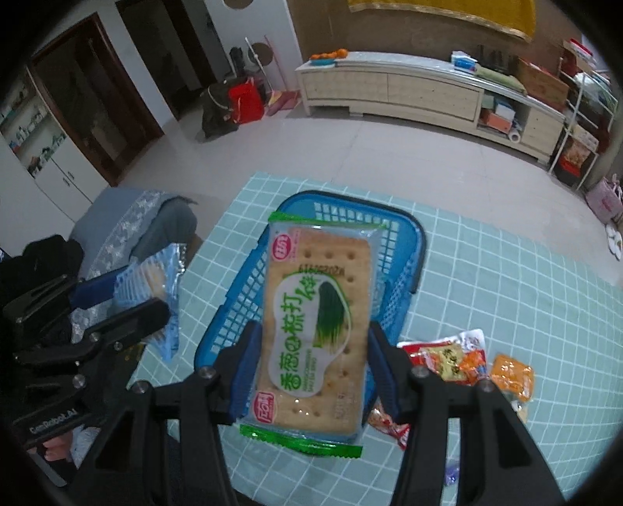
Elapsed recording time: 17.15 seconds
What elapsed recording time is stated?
The stated elapsed recording time is 17.15 seconds.
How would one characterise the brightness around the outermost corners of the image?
The outermost corners of the image are dark, as though shaded by the rim of a wide-angle lens.
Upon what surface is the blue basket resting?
The blue basket is resting on a surface with a teal checked covering.
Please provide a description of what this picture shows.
A gripper holds a packet of crackers with green edges in front of a blue basket on a teal checked surface, with other snack packets nearby and a room with a low cabinet in the background.
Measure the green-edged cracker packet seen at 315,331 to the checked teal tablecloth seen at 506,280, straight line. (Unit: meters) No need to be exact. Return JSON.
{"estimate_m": 0.35}
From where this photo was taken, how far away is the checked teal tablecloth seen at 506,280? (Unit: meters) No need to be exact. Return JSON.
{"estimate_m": 0.28}
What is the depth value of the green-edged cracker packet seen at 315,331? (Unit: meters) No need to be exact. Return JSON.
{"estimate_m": 0.10}
